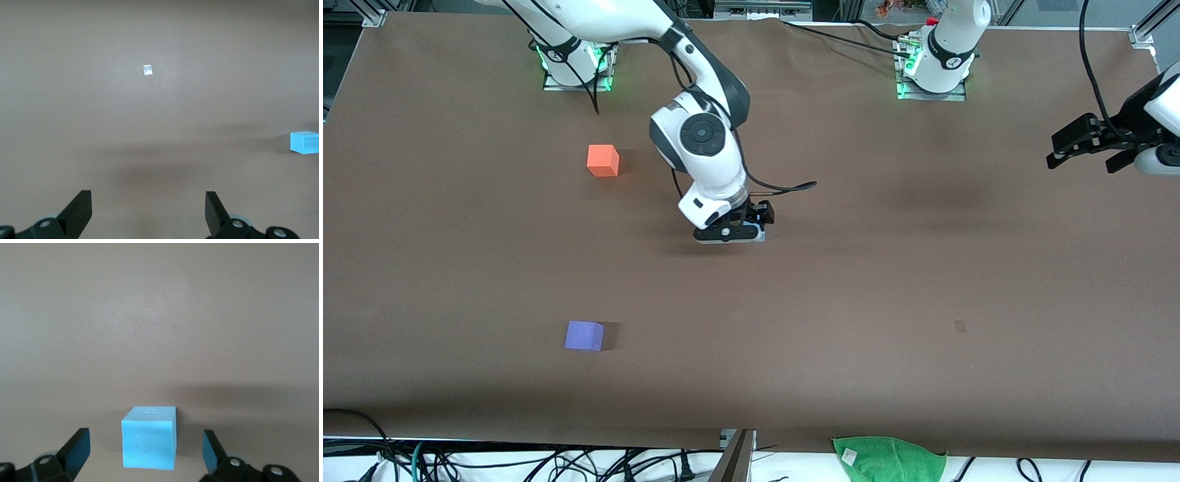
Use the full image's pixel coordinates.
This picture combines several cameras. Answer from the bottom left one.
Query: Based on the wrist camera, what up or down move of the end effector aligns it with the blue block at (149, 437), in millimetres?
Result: Down by 28mm
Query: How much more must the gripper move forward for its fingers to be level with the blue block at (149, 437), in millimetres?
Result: Roughly 46mm
